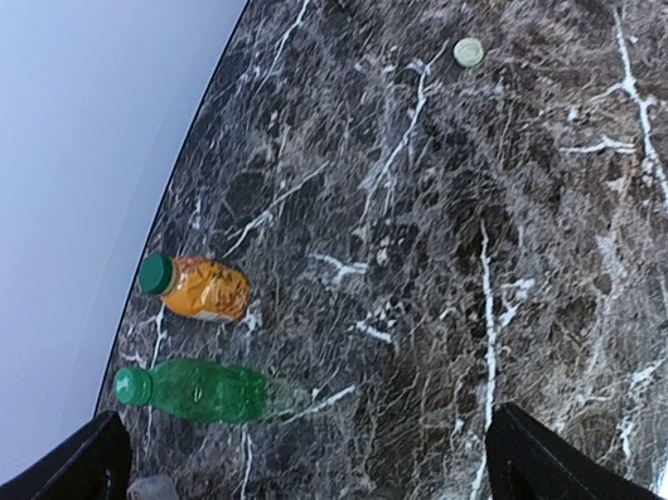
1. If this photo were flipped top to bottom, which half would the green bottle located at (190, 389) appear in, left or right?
Left.
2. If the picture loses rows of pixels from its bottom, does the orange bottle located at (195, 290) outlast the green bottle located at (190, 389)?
Yes.
